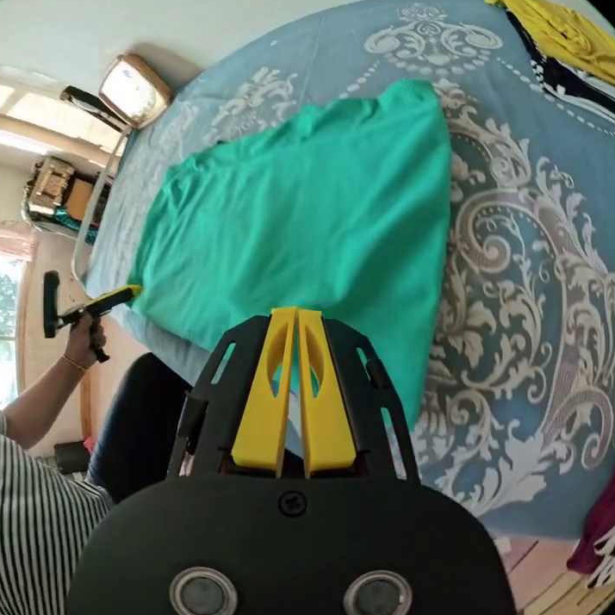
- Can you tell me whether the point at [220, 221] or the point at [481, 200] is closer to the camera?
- the point at [481, 200]
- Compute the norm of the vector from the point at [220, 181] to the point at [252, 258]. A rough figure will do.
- 25 centimetres
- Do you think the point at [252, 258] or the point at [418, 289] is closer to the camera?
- the point at [418, 289]
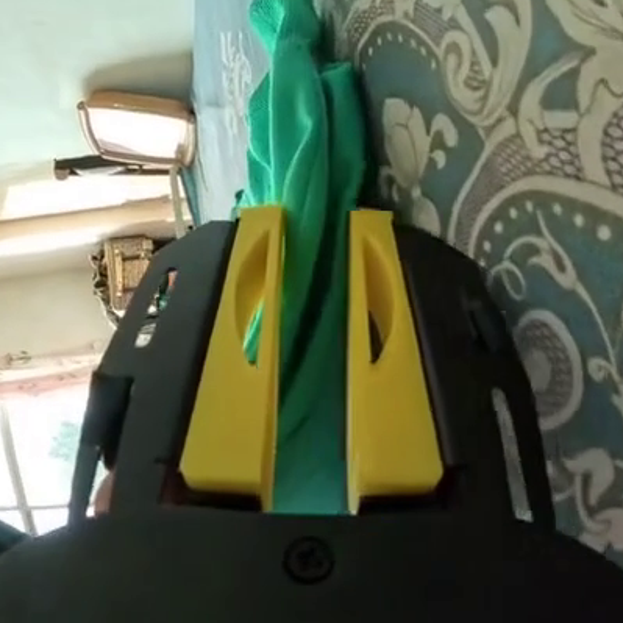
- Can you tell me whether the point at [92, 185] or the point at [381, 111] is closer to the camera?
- the point at [381, 111]
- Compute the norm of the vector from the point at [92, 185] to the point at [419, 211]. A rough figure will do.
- 256 centimetres
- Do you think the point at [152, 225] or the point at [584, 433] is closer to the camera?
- the point at [584, 433]
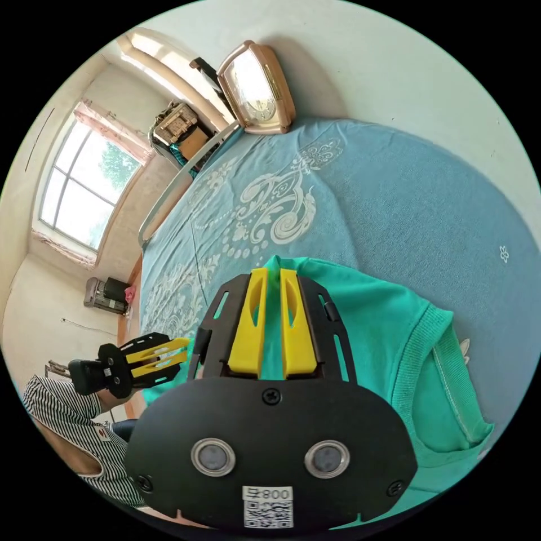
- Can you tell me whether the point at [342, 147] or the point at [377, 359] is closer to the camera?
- the point at [377, 359]
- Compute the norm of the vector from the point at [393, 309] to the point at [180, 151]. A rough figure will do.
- 278 centimetres
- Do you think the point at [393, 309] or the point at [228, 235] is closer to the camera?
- the point at [393, 309]
